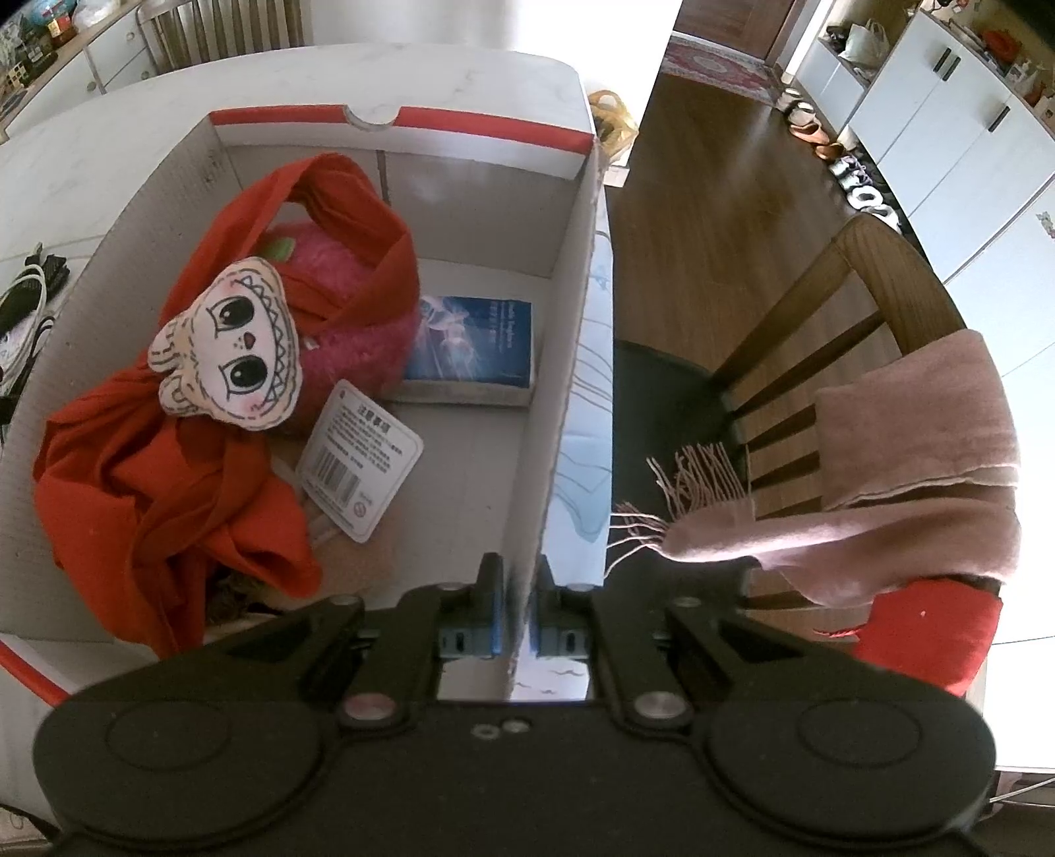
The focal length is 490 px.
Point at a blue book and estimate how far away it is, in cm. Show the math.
Position in the image: (476, 343)
Endpoints: (462, 402), (466, 297)
Apparent span = √((466 - 462)² + (402 - 297)²) = 105 px
Physical span ≈ 5.2 cm
Depth = focal length × physical span / apparent span = 490 × 5.2 / 105 = 24.3 cm
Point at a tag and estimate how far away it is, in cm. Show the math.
Position in the image: (358, 461)
Endpoints: (321, 511), (385, 409)
Apparent span = √((385 - 321)² + (511 - 409)²) = 120 px
Physical span ≈ 4.3 cm
Depth = focal length × physical span / apparent span = 490 × 4.3 / 120 = 17.6 cm
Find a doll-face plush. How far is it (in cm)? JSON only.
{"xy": [231, 349], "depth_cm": 12.2}
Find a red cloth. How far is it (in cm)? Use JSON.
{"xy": [165, 488], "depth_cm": 12.7}
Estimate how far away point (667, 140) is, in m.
1.45
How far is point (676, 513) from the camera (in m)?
0.55
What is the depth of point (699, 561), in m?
0.50
